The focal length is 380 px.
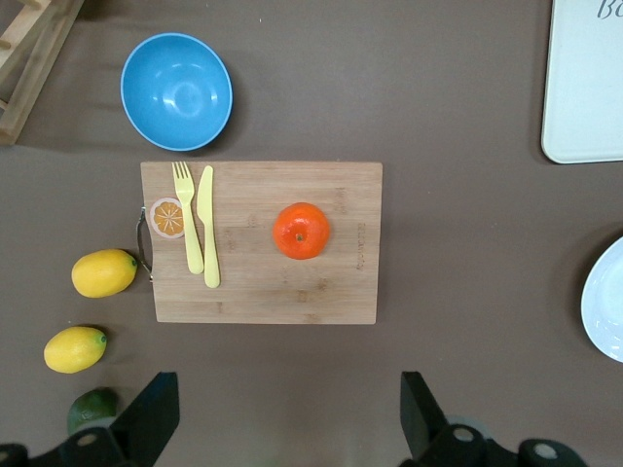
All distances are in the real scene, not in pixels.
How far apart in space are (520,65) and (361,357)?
0.469 m

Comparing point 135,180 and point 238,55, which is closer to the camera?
point 238,55

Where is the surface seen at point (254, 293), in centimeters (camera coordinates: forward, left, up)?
(55.3, 8.8, -8.2)

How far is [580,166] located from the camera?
52.2 cm

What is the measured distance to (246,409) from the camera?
612 mm

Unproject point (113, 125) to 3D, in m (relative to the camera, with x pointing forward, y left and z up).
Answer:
(0.513, 0.276, 0.153)

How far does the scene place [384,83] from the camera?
49.9 cm

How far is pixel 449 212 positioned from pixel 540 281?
0.180 meters

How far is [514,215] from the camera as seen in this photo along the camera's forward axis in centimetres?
53.8

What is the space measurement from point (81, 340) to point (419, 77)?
600mm

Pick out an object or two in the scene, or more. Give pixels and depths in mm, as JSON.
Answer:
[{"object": "orange", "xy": [301, 231], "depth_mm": 472}]

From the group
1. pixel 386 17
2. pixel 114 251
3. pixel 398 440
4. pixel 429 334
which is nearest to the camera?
pixel 386 17

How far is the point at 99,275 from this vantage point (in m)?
0.508

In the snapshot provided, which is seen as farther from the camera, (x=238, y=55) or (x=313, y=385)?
(x=313, y=385)

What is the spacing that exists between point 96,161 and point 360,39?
0.397 m

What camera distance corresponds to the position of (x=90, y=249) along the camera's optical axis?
1.814 ft

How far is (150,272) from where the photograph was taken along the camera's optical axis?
0.554m

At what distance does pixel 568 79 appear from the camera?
19.44 inches
